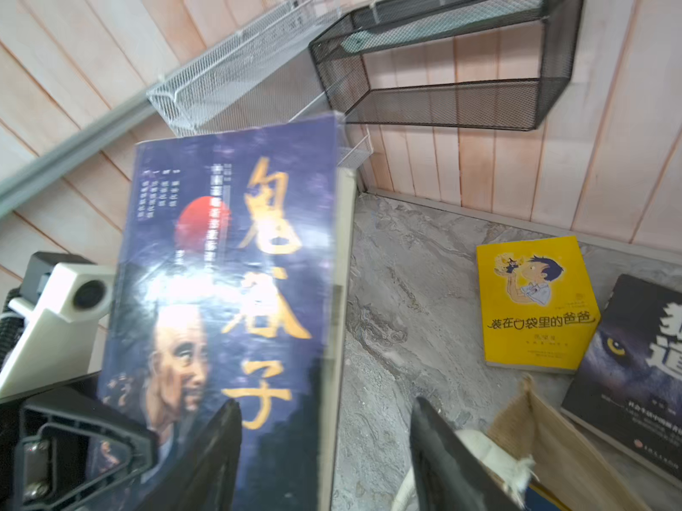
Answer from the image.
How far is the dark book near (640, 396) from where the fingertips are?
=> The distance separating the dark book near (640, 396) from the fingertips is 0.430 m.
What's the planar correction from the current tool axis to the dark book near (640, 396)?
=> In the gripper frame, pointing the fingers straight at the dark book near (640, 396) calls for a shift of 0.350 m to the right and 0.192 m down.
